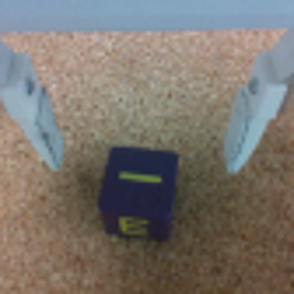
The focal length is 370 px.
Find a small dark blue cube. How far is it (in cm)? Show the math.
Position in the image: (145, 197)
Edges: (104, 189), (173, 196)
Span in pixels = √((173 - 104)² + (196 - 189)²) = 69 px
Physical span ≈ 3.3 cm
Depth = focal length · physical span / span in pixels = 370 · 3.3 / 69 = 17.7 cm
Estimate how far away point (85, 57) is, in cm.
26.4
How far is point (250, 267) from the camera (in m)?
0.190
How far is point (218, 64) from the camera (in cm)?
26.2
